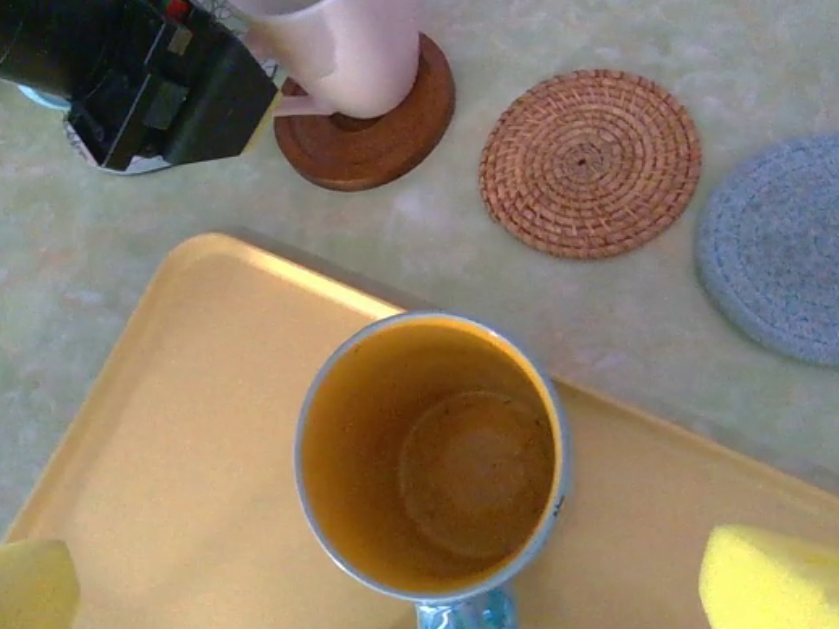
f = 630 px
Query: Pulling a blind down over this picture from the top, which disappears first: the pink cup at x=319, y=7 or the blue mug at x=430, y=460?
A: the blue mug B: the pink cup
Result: B
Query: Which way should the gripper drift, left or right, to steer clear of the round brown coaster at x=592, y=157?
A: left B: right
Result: A
